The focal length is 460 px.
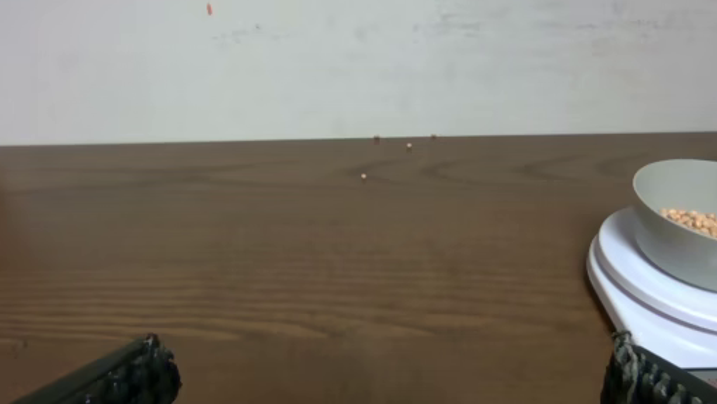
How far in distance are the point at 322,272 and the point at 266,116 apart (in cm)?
30.4

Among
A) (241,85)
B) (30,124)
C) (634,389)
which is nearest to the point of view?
(634,389)

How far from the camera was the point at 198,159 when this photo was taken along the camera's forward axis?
0.583 meters

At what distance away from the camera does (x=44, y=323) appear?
1.144 ft

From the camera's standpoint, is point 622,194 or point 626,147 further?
point 626,147

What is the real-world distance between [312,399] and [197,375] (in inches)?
3.12

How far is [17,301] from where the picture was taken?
371mm

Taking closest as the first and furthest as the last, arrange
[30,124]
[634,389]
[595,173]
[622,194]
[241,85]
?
1. [634,389]
2. [622,194]
3. [595,173]
4. [241,85]
5. [30,124]

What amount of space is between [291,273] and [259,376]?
10.1 cm

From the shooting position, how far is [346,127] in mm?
616

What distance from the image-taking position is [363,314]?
0.335m

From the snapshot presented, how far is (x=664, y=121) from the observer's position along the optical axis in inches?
23.01

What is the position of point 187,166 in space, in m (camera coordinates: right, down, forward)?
(-0.205, -0.042, 0.568)

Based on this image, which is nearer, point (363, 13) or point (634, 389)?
point (634, 389)

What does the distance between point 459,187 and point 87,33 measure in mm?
481

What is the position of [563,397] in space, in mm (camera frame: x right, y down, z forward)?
(124, 118, 265)

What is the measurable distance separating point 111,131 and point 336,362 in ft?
1.654

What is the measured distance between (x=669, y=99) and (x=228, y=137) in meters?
0.590

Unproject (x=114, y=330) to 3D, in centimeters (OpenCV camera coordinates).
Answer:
(-17.4, 9.2, 33.8)

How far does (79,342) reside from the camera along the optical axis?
1.082ft

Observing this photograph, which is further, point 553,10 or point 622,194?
point 553,10

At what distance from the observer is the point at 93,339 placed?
1.087 ft

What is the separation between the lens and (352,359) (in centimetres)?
30.1
